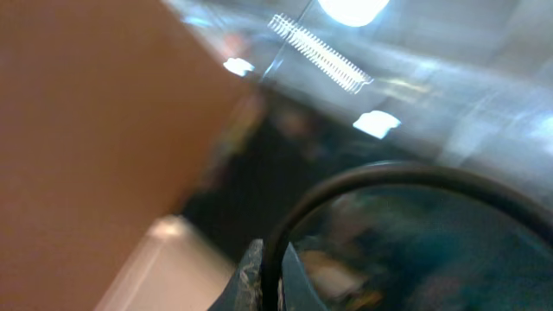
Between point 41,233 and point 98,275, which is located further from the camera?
point 98,275

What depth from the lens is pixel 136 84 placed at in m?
0.524

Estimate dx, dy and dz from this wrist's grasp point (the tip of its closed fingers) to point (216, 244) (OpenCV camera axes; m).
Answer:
(-0.164, 0.208, 0.665)

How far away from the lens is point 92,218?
0.552 m

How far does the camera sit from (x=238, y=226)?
80.6 cm

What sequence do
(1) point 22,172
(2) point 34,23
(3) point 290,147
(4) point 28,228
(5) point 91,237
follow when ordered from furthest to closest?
(3) point 290,147, (5) point 91,237, (4) point 28,228, (1) point 22,172, (2) point 34,23

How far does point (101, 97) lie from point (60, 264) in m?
0.339

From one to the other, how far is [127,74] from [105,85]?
4.2 cm

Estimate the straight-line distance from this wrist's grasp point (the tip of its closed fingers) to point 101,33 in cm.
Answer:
52.0

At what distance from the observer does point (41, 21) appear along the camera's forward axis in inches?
15.62

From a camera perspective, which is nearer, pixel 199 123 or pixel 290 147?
pixel 199 123

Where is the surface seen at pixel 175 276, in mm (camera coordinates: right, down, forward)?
(-227, 270, 623)

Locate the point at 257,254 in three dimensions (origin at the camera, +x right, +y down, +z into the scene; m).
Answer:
(-0.006, 0.028, 0.080)

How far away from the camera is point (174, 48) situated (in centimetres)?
55.7

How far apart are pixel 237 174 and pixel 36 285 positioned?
51.0 centimetres

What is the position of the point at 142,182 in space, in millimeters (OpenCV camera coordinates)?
(-292, 58, 603)

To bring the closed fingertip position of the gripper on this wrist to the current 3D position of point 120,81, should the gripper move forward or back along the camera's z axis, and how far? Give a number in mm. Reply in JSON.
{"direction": "forward", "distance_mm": 407}

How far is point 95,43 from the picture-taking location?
1.494ft

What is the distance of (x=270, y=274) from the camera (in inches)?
2.81

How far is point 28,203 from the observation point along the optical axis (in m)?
0.454

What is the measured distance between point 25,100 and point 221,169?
20.72 inches

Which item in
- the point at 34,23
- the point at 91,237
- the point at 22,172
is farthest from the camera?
the point at 91,237

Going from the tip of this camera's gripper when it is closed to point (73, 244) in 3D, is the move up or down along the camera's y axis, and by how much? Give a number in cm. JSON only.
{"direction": "down", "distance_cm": 13.9}

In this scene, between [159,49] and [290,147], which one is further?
[290,147]

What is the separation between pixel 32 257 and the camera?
49.3 cm

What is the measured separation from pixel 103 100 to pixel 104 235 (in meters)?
0.289

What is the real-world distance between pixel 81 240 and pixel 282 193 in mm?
486
